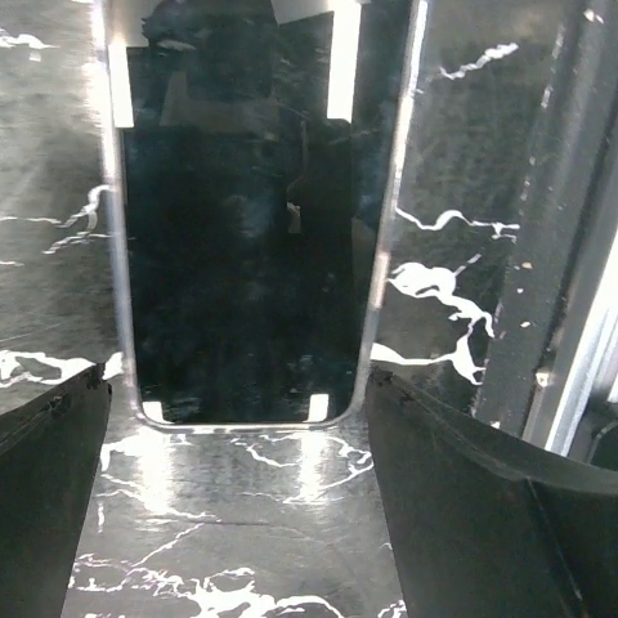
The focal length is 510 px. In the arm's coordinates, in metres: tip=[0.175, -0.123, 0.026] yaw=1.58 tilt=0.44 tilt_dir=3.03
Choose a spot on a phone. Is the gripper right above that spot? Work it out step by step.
Phone: at (247, 122)
Spot straight below the gripper: (234, 358)
Gap right in the image: about 0.004 m
Gap up in the image: about 0.071 m
Image right, in the arm's axes = (cos(yaw), sin(yaw)) = (cos(1.58), sin(1.58)) = (-0.009, 1.000)
Image up, in the arm's axes = (-sin(yaw), cos(yaw)) = (-1.000, -0.009)
Move = gap right * image right + gap up * image up = 0.004 * (-0.009, 1.000) + 0.071 * (-1.000, -0.009) = (-0.071, 0.003) m
Target = tip + move = (0.175, -0.123) + (-0.071, 0.003) = (0.104, -0.120) m
Length of the move = sqrt((-0.071)^2 + 0.003^2) = 0.071 m
Lined up (within 0.02 m)? 0.071 >= 0.02, so no
